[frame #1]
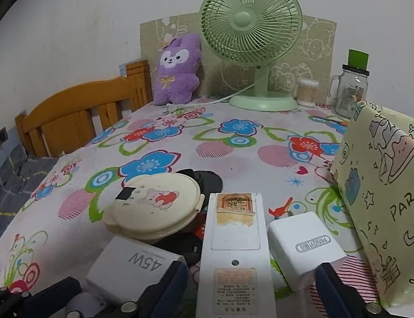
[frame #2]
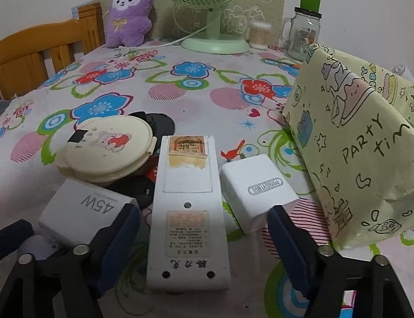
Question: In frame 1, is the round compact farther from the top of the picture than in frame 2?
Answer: yes

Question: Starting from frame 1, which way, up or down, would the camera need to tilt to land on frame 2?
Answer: down

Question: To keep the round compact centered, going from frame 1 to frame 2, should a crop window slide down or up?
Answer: up

